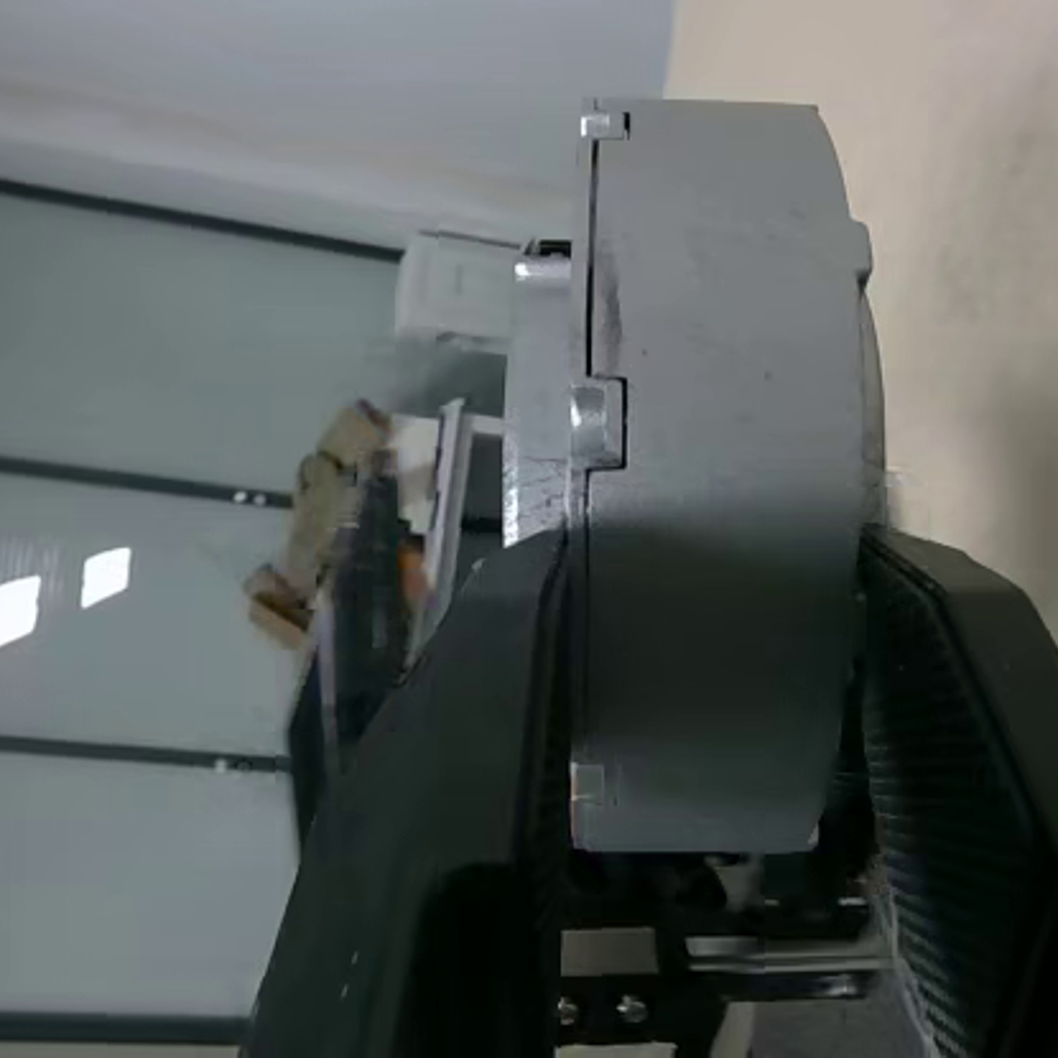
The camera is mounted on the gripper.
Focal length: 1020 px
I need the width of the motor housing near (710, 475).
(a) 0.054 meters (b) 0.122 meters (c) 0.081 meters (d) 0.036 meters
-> d
